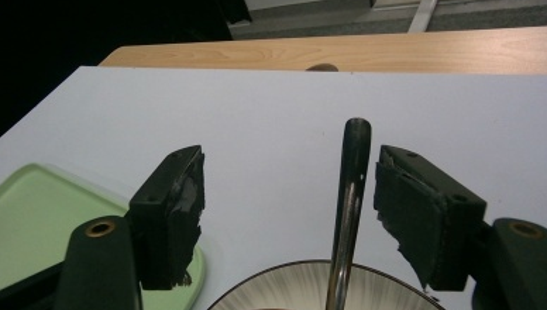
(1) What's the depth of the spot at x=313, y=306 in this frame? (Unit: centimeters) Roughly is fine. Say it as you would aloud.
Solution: eighteen centimetres
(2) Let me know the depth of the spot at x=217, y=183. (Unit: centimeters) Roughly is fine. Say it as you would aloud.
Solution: thirty centimetres
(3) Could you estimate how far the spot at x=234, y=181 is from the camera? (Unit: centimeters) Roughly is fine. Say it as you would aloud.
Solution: twenty-nine centimetres
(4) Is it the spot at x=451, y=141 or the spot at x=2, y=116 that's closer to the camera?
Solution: the spot at x=451, y=141
